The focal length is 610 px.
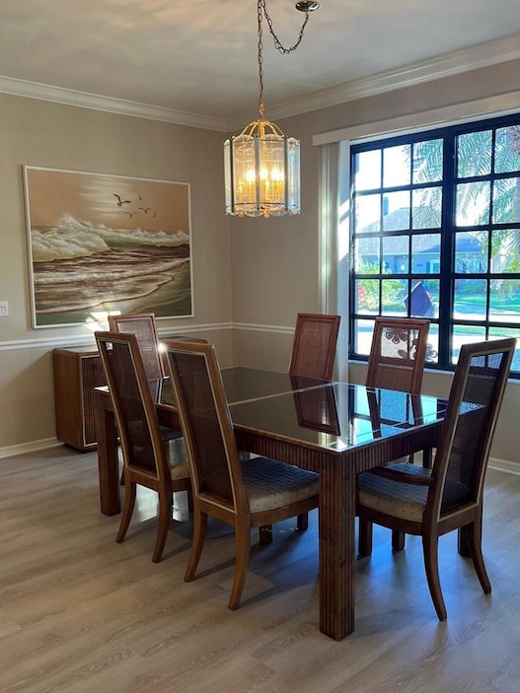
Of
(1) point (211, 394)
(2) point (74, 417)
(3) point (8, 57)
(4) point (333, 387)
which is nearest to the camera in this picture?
(1) point (211, 394)

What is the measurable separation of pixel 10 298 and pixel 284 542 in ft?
9.42

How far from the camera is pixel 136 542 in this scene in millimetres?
3169

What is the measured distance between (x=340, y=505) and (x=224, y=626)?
2.30 feet

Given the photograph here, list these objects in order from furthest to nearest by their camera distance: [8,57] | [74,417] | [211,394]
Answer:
[74,417]
[8,57]
[211,394]

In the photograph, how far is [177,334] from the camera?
5643 mm

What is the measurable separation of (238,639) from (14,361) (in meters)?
3.13

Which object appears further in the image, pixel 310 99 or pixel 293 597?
pixel 310 99

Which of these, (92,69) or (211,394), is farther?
(92,69)

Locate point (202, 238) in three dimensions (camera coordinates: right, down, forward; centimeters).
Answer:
(-54, -103, 579)

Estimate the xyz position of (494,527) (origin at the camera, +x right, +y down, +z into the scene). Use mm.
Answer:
(1256, 971, 3248)

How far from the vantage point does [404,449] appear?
251 centimetres

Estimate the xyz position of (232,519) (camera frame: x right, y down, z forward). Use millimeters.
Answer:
(-114, 715, 2515)

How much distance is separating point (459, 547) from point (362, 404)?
0.86 meters

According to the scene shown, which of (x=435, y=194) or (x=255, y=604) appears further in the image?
(x=435, y=194)

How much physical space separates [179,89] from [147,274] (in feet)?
5.08

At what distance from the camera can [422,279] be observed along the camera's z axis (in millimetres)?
4684

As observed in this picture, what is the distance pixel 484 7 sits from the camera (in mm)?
3271

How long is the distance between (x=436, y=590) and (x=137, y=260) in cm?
379

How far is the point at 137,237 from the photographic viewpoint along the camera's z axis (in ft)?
17.3

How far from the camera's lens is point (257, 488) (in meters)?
2.58

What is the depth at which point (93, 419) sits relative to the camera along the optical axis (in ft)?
15.3

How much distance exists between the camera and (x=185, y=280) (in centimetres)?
568
